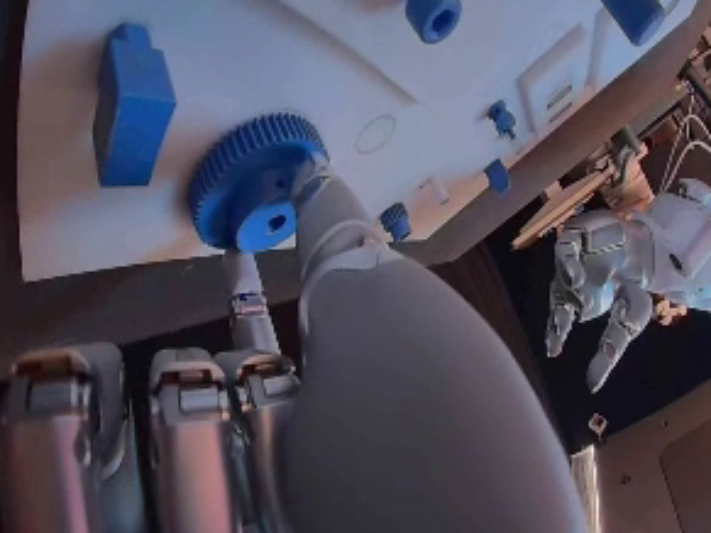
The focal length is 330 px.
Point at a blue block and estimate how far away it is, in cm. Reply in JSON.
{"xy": [130, 103], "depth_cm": 5.2}
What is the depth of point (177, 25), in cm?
6.3
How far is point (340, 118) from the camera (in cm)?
12.8
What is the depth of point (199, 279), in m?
0.186
